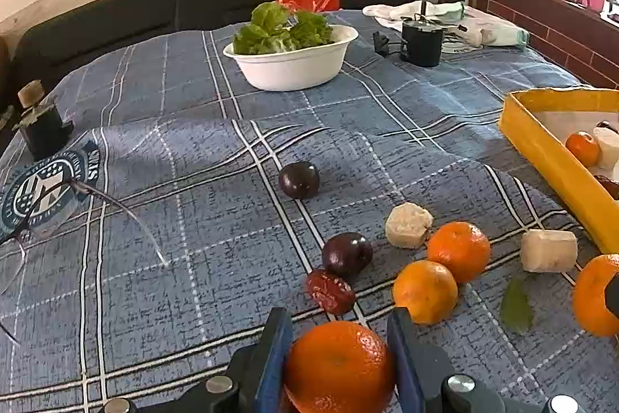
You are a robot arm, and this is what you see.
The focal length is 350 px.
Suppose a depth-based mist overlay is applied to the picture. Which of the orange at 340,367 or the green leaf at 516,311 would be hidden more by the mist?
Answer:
The green leaf
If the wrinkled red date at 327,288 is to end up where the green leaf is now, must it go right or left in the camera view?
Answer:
Right
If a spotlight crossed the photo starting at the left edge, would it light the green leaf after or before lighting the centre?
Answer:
After
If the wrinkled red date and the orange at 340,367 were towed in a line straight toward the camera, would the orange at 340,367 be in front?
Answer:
Yes
